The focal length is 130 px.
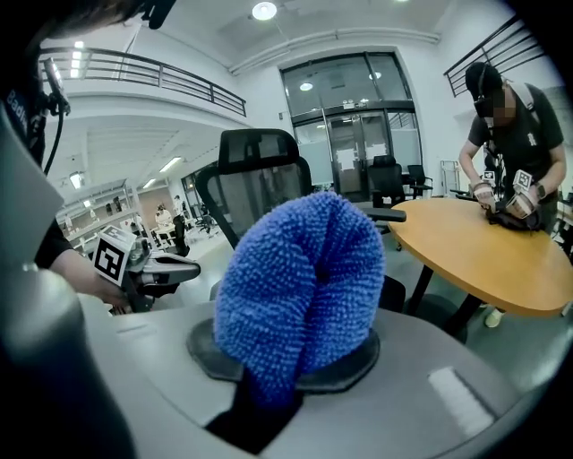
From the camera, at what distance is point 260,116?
3.28 meters

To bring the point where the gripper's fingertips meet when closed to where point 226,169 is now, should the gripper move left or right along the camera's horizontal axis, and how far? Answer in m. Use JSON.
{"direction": "left", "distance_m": 0.223}

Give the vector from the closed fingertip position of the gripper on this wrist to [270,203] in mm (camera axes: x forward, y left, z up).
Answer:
(466, 60, 143)

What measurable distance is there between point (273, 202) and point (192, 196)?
553.6 centimetres

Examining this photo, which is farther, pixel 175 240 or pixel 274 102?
pixel 274 102

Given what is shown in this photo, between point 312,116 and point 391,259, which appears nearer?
point 391,259

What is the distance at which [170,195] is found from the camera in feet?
15.10

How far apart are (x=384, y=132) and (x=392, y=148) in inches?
18.49

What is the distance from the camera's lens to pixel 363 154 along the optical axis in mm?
3079

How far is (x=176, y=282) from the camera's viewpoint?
193 millimetres

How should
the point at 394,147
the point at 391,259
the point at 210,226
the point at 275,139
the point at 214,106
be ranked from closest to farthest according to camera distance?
1. the point at 275,139
2. the point at 391,259
3. the point at 214,106
4. the point at 394,147
5. the point at 210,226

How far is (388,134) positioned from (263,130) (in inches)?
155.81

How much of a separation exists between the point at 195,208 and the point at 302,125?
480.5 centimetres

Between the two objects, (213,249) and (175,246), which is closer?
(175,246)

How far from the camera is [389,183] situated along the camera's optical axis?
5.150ft

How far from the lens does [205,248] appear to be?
3015mm

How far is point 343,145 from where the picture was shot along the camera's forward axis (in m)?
3.18

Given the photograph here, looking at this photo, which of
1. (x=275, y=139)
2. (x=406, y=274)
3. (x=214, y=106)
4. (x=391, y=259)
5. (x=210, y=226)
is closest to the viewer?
(x=275, y=139)

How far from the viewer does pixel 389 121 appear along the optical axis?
252.0 centimetres

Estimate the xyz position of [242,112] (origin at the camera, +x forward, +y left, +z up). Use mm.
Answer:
(3173, 1285, 3257)

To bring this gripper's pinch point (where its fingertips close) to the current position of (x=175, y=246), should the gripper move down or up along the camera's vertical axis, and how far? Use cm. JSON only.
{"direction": "down", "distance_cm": 37.4}

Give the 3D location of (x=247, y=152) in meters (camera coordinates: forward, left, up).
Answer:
(0.493, 0.155, 0.287)

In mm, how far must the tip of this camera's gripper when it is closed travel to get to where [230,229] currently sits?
442

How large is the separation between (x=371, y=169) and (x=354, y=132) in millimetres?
2127

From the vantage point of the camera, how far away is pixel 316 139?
3379mm

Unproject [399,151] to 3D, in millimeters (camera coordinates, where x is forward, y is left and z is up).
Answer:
(2729, -3003, 1939)

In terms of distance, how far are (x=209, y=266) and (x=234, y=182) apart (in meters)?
2.16
